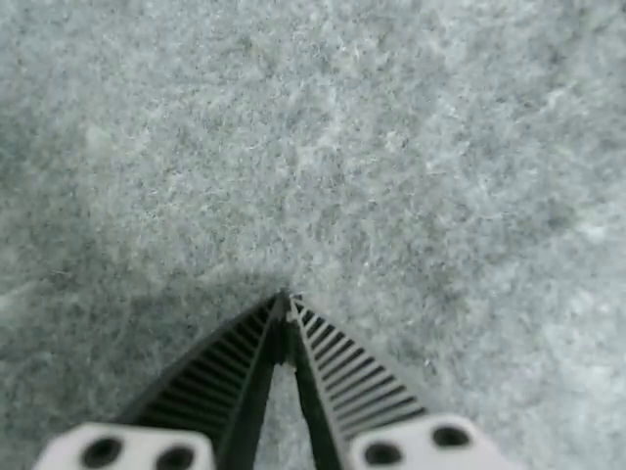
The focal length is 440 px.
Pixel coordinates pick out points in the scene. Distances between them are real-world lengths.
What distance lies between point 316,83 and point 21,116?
0.336ft

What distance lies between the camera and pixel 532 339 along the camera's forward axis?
131 mm

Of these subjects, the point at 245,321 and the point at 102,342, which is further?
the point at 102,342

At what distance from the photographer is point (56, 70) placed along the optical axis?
0.503ft

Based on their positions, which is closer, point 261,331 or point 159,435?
point 159,435

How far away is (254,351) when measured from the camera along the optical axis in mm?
104

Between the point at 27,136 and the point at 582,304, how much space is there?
186 millimetres

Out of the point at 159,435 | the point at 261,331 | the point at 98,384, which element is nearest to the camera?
the point at 159,435

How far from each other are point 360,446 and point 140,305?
0.10 metres

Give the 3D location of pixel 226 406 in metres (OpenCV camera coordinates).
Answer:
(-0.017, 0.033, 0.085)

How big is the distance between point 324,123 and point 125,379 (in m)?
0.10

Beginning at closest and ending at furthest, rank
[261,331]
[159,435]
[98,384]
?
[159,435] → [261,331] → [98,384]

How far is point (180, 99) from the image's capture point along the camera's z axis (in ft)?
0.49

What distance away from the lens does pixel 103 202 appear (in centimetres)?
14.6

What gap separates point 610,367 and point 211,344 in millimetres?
113

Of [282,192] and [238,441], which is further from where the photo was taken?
[282,192]

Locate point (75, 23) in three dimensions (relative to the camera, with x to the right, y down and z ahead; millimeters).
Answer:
(-84, -75, 155)

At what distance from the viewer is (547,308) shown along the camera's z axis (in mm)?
131

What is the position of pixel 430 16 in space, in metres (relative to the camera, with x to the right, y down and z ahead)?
(0.039, -0.072, 0.145)

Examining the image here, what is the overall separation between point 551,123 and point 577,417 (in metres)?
0.09

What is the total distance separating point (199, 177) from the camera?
144 mm

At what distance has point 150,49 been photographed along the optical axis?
0.498ft

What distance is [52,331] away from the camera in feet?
0.47
